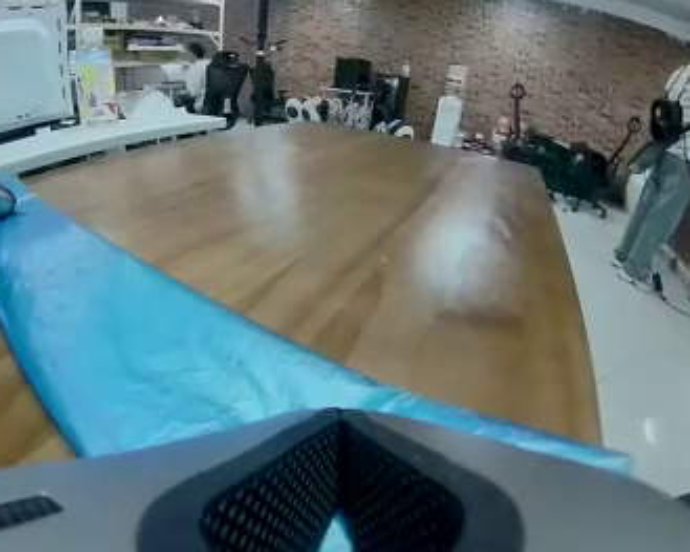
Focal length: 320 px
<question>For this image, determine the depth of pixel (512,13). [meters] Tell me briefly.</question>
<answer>Roughly 2.94 m from the viewpoint.</answer>
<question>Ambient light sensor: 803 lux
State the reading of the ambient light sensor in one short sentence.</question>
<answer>The ambient light sensor reads 803 lux.</answer>
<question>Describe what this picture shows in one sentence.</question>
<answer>A gripper's wide-angle view shows a brown wooden tabletop with shiny blue plastic across its near side, in a room with a brick wall, shelves, assorted equipment and a person standing at the right.</answer>
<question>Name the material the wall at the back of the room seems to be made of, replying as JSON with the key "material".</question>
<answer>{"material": "brick"}</answer>
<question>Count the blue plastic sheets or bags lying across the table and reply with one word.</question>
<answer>One</answer>
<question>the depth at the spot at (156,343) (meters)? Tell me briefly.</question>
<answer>0.14 m, roughly.</answer>
